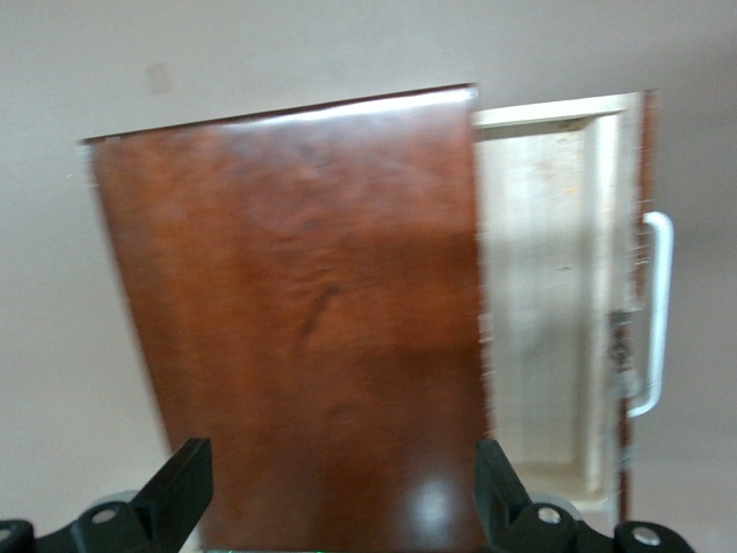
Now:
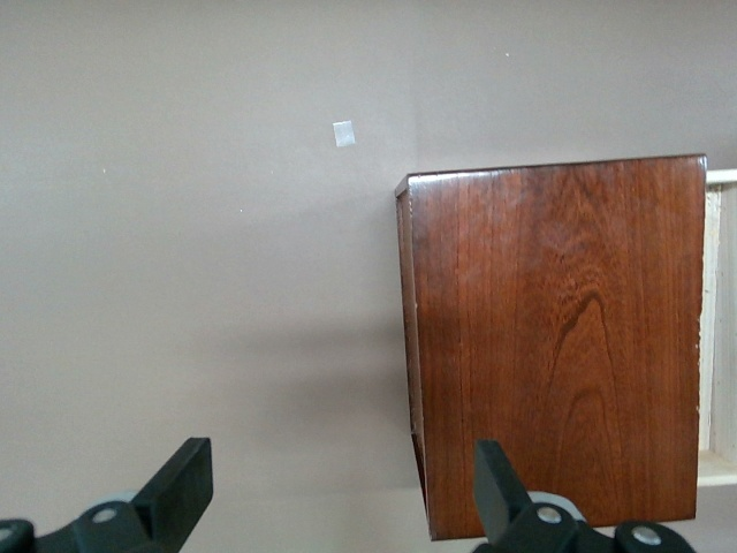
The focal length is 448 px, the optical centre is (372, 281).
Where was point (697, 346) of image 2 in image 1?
[482, 354]
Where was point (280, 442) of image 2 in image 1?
[146, 418]
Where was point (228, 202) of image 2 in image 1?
[52, 168]
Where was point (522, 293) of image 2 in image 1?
[243, 286]
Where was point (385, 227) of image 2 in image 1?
hidden
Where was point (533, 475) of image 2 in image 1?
[292, 497]
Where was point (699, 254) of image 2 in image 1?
[474, 231]
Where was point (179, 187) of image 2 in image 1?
[0, 154]
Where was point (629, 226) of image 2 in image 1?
[371, 195]
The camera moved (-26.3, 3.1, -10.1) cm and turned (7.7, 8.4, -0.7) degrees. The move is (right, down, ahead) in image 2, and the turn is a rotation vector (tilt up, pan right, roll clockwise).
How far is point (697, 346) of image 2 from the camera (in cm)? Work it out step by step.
Same point in image 1: (482, 354)
Lens distortion: small
Corrected for the turn = (482, 354) rotated by (-7.7, -8.4, 0.7) degrees = (415, 416)
Disparity in x = 415 - 697 = -282 px
Pixels from centre = 415 - 372 = 43 px
Depth = (focal length * move right - pixels from centre * move ahead) / disparity = (448 * (-26.3) - 43 * (-10.1)) / (-282) = (-11782.4 - (-434.3)) / (-282) = -11348.1 / (-282) = 40.2 cm
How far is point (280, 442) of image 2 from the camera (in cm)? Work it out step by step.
Same point in image 1: (146, 418)
Lens distortion: small
Corrected for the turn = (146, 418) rotated by (-7.7, -8.4, 0.7) degrees = (38, 501)
Disparity in x = 38 - 280 = -242 px
Pixels from centre = 38 - 372 = -334 px
Depth = (focal length * move right - pixels from centre * move ahead) / disparity = (448 * (-26.3) - (-334) * (-10.1)) / (-242) = (-11782.4 - 3373.4) / (-242) = -15155.8 / (-242) = 62.6 cm
